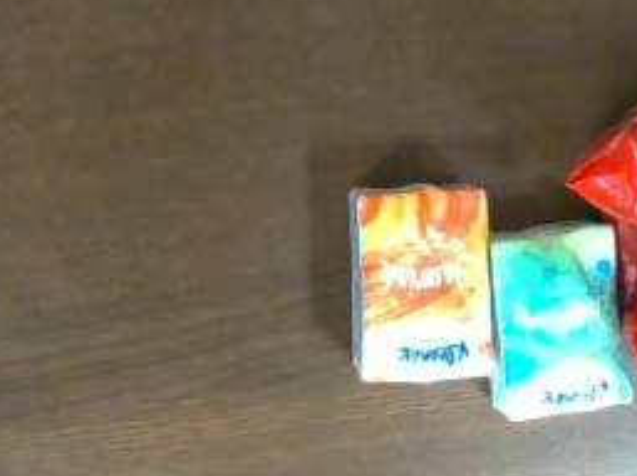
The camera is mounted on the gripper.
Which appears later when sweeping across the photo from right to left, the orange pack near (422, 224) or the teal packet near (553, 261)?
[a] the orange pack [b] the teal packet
[a] the orange pack
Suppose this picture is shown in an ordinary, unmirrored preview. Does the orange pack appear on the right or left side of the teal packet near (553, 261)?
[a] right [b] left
[b] left
